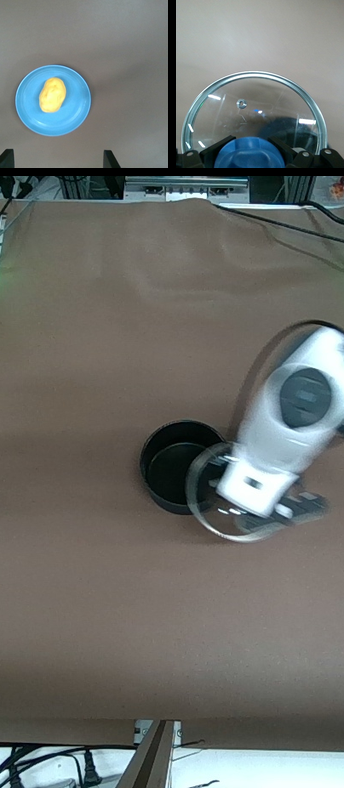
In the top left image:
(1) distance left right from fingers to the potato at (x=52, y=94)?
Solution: 0.031 meters left
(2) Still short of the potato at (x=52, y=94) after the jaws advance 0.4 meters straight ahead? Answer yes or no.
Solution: no
